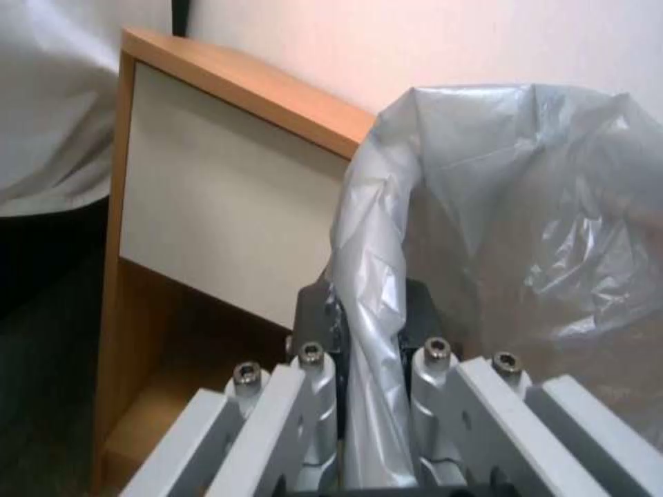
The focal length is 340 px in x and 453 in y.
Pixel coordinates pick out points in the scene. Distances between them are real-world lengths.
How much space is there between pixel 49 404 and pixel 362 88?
61.9 cm

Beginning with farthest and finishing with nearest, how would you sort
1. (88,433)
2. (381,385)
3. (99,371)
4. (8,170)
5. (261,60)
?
(261,60) > (88,433) > (99,371) > (8,170) > (381,385)

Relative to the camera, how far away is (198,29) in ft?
1.912

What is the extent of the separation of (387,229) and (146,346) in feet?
1.519

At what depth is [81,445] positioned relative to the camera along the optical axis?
1.540ft

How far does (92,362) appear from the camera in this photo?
0.557 metres

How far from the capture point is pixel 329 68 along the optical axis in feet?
1.933

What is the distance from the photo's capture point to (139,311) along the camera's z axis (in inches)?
16.67

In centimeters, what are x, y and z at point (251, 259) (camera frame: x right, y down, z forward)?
(-8.2, 0.5, 34.8)

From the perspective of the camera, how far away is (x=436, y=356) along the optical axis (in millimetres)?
97

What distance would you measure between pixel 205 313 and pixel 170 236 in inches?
13.86

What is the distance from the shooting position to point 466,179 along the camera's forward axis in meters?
0.147

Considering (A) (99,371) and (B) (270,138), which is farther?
(A) (99,371)

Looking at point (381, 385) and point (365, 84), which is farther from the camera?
point (365, 84)

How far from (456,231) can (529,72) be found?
0.533 metres

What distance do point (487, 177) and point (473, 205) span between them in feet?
0.036

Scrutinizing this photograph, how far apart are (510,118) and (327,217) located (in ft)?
0.681

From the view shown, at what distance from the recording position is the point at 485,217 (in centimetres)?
16.0

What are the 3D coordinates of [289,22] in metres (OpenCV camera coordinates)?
(-0.072, -0.298, 0.572)

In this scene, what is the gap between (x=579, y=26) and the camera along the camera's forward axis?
1.744ft

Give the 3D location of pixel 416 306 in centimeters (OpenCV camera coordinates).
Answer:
(3.1, 1.4, 11.9)

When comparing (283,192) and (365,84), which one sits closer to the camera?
(283,192)

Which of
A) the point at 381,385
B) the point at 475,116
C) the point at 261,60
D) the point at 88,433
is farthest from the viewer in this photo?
the point at 261,60
